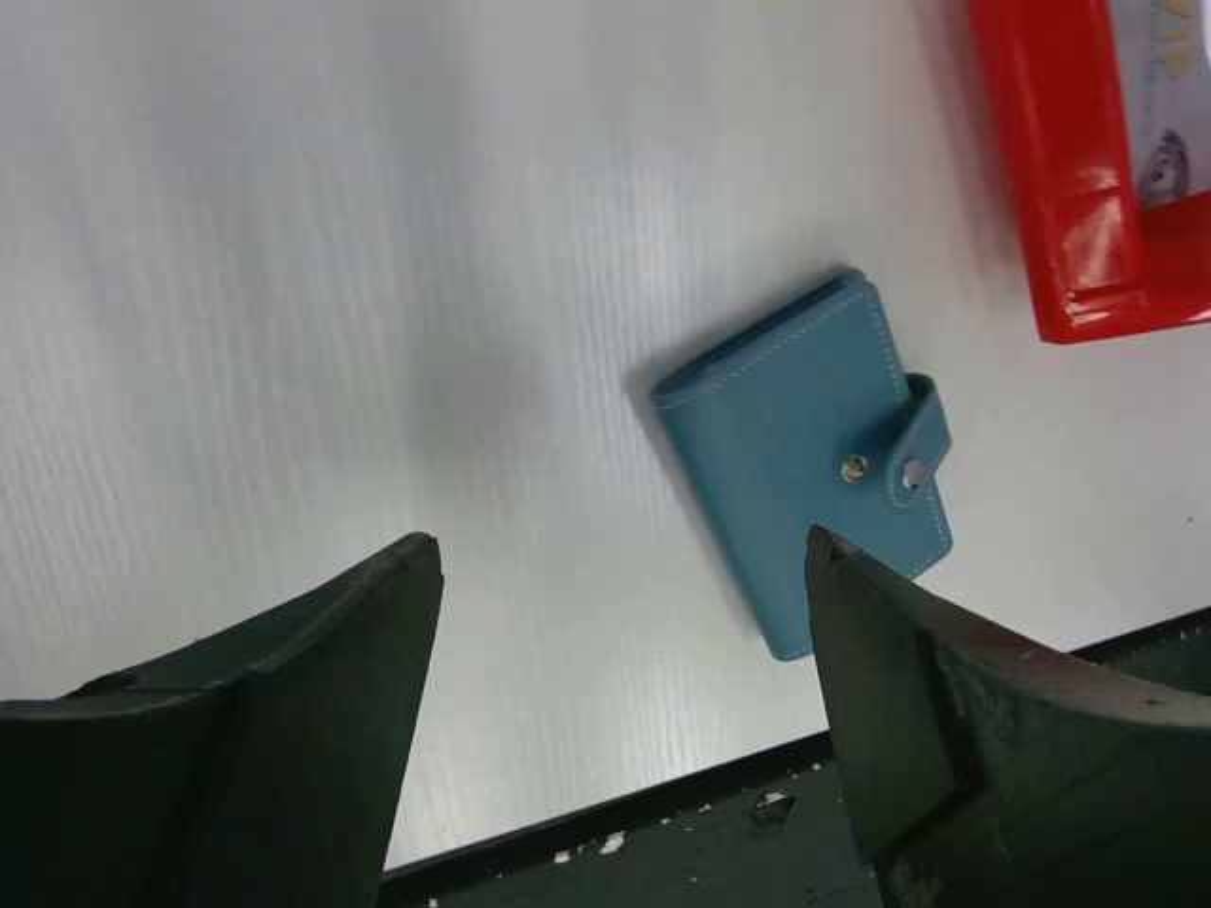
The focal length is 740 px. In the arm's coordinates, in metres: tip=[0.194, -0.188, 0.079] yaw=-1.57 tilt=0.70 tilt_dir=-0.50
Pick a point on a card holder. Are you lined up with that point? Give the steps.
Card holder: at (801, 426)
Spot straight below the gripper: (535, 464)
Error right in the image: about 0.076 m
Error up in the image: about 0.008 m
Image right, in the arm's axes = (cos(yaw), sin(yaw)) = (cos(-1.57), sin(-1.57)) = (0.001, -1.000)
Image up, in the arm's axes = (-sin(yaw), cos(yaw)) = (1.000, 0.001)
Move = error right * image right + error up * image up = 0.076 * (0.001, -1.000) + 0.008 * (1.000, 0.001) = (0.008, -0.076) m
New position = tip + move = (0.194, -0.188) + (0.008, -0.076) = (0.202, -0.264) m
Length of the move = sqrt(0.008^2 + (-0.076)^2) = 0.076 m
Lined up (within 0.02 m)? 0.076 >= 0.02, so no
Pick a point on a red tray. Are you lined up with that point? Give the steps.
Red tray: at (1117, 269)
Spot straight below the gripper: (535, 464)
Error right in the image: about 0.165 m
Error up in the image: about 0.052 m
Image right, in the arm's axes = (cos(yaw), sin(yaw)) = (cos(-1.57), sin(-1.57)) = (0.001, -1.000)
Image up, in the arm's axes = (-sin(yaw), cos(yaw)) = (1.000, 0.001)
Move = error right * image right + error up * image up = 0.165 * (0.001, -1.000) + 0.052 * (1.000, 0.001) = (0.052, -0.165) m
New position = tip + move = (0.194, -0.188) + (0.052, -0.165) = (0.246, -0.353) m
Length of the move = sqrt(0.052^2 + (-0.165)^2) = 0.173 m
Lined up (within 0.02 m)? 0.173 >= 0.02, so no
